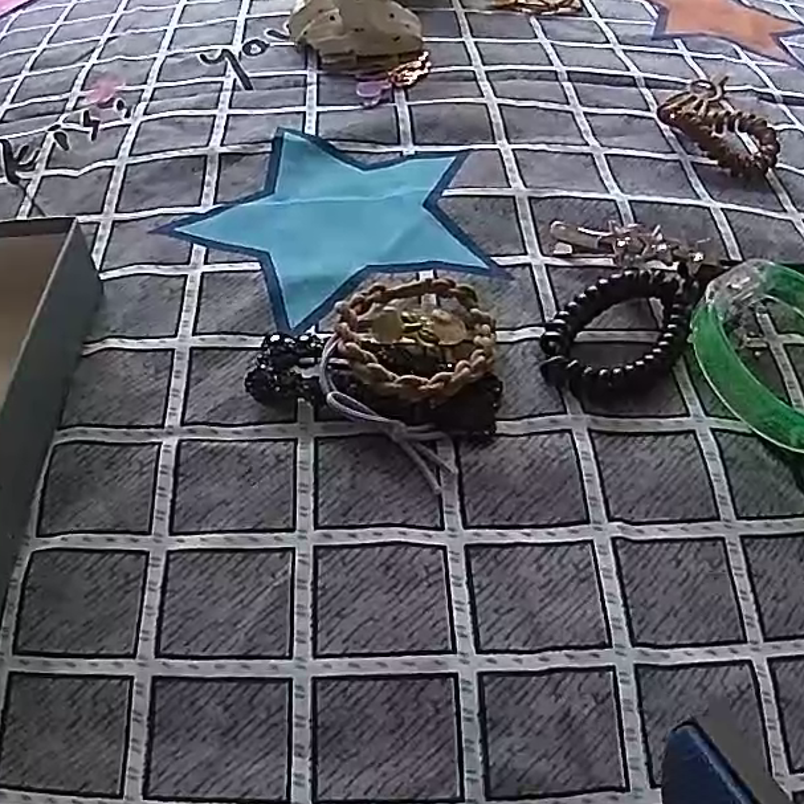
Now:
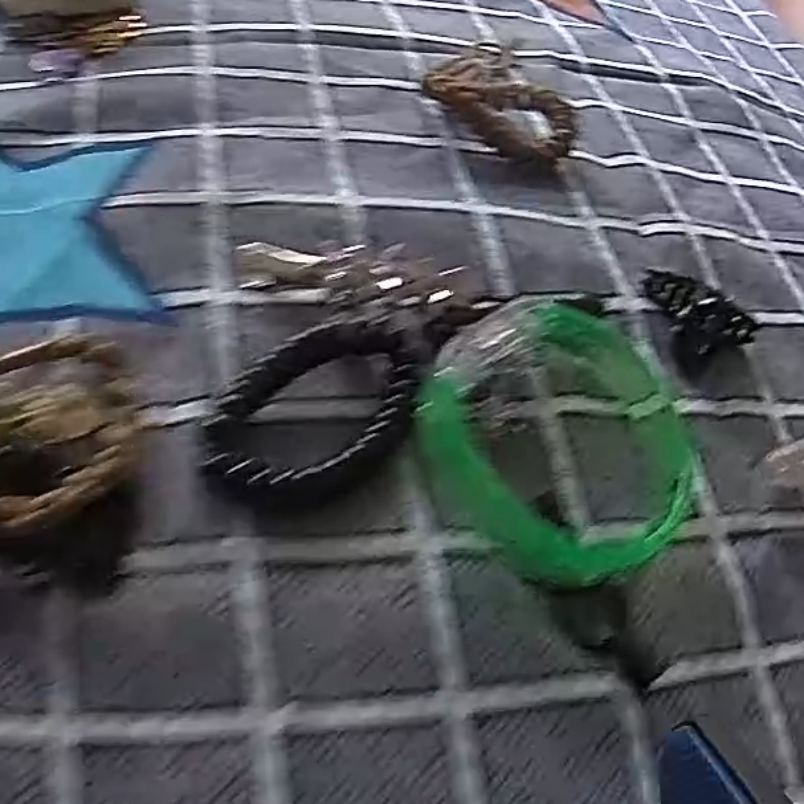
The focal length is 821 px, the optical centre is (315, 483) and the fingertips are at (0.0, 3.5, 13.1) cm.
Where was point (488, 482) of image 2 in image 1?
[745, 378]
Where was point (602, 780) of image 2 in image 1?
out of view
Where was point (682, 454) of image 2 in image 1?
out of view
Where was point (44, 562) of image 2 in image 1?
[434, 425]
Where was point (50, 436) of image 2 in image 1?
[434, 341]
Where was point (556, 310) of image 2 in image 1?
[779, 269]
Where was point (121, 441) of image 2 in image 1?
[486, 346]
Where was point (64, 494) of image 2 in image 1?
[453, 374]
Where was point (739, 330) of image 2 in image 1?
out of view
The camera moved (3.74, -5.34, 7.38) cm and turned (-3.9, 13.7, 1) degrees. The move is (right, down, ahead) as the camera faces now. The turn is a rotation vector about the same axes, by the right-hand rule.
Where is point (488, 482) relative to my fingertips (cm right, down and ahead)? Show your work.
In image 1: (745, 378)
Lens distortion: too large to triangulate
Depth ≈ 18.2 cm
Right of the camera = (x - centre x) * depth / focal length = (488 - 315) * 18.2 / 821 = 3.8 cm
Down from the camera = (y - centre y) * depth / focal length = (482 - 483) * 18.2 / 821 = 0.0 cm
Offset = (right, down, depth) - fingertips = (3.8, 0.0, 18.2) - (0.0, 3.5, 13.1) = (3.8, -3.5, 5.1) cm
Between the fingers? no
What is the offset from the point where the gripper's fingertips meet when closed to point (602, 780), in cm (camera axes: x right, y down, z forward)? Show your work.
In image 1: out of view, so can't triangulate
Depth ≈ 17.1 cm
Right of the camera ≈ 6.6 cm
Down from the camera ≈ 6.8 cm
Offset = (right, down, depth) - fingertips = (6.6, 6.8, 17.1) - (0.0, 3.5, 13.1) = (6.6, 3.3, 4.0) cm
Between the fingers? no
